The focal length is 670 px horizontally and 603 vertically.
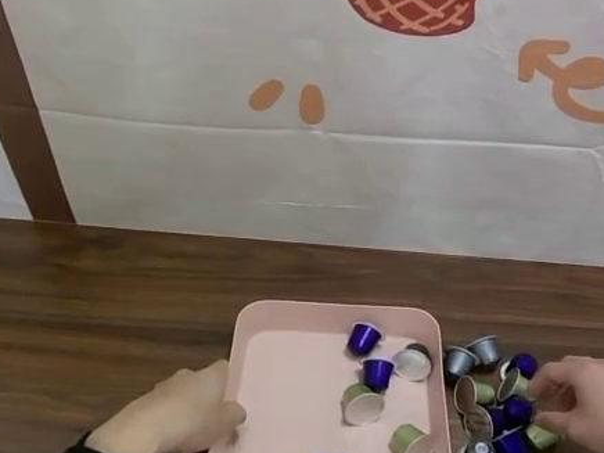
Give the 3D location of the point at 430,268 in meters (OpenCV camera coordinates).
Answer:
(0.148, 0.053, 0.752)

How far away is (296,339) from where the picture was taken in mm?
636

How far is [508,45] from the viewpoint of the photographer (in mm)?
567

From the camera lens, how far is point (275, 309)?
63.7cm

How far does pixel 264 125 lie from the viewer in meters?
0.639

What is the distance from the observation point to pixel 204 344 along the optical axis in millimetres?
658

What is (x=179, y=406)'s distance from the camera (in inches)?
19.36

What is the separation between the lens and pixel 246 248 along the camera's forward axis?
2.473ft

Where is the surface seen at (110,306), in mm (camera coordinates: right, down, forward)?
(-184, 87, 689)

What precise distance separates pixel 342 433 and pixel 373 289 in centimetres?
17.8

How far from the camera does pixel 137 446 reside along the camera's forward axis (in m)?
0.455

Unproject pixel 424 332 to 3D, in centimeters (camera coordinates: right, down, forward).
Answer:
(11.6, 11.0, 61.8)

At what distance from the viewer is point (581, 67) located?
57.3cm

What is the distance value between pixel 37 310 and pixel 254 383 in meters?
0.231

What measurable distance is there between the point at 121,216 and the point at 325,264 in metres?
0.229
